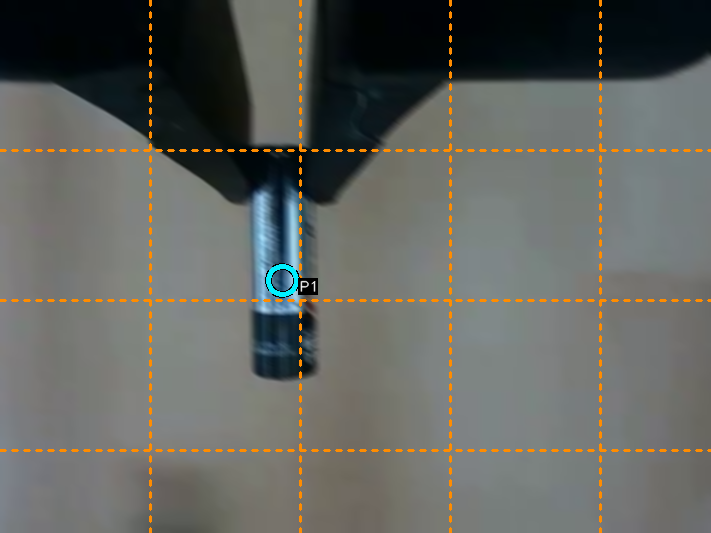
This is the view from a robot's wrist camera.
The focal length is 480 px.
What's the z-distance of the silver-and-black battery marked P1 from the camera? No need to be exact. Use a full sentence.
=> The distance from the camera to the silver-and-black battery marked P1 comes out to 0.10 m.
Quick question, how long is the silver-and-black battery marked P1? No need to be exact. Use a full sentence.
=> The longest visible dimension of the silver-and-black battery marked P1 is 0.05 m.
